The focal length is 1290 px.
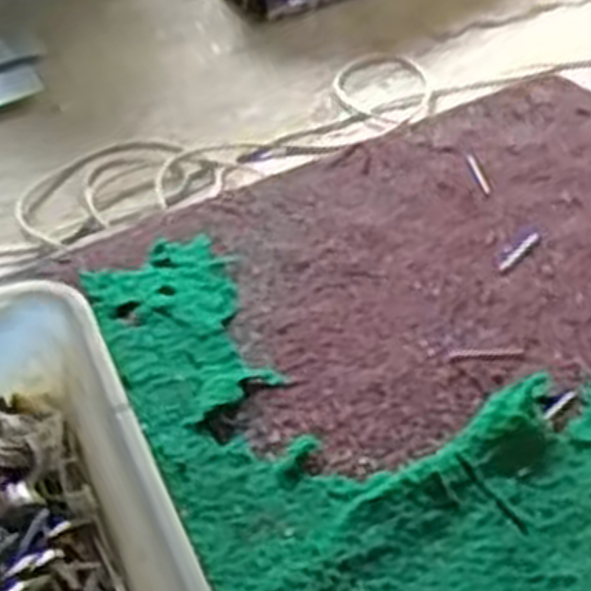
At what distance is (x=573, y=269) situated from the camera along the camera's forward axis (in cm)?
62.8

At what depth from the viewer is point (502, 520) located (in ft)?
1.642

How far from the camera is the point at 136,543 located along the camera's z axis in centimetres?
46.9

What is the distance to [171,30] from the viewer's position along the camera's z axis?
6.783 ft

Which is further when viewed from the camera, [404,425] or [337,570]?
[404,425]

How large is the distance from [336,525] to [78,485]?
0.104 m

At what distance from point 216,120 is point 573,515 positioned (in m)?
1.436

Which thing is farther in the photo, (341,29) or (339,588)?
(341,29)

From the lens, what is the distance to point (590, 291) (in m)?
0.612

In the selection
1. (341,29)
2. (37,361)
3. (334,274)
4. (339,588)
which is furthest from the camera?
(341,29)

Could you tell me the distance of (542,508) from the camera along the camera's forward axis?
50.5 centimetres

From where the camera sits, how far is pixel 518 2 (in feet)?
6.956

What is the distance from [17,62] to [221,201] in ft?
4.595

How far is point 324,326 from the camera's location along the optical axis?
59.7 centimetres

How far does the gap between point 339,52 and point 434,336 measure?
4.751 ft

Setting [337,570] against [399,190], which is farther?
[399,190]

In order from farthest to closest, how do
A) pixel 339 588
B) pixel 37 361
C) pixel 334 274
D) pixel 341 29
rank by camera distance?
pixel 341 29, pixel 334 274, pixel 37 361, pixel 339 588

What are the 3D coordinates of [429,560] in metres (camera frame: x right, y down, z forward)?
(0.051, 0.101, 0.487)

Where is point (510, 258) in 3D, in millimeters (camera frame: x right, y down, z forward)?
(105, -18, 636)

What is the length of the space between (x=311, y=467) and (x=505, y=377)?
10.3 cm

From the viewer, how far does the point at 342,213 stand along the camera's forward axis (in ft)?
2.186

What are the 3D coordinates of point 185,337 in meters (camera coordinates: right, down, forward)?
(-0.050, 0.019, 0.584)

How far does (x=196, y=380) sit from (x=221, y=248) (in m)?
0.101
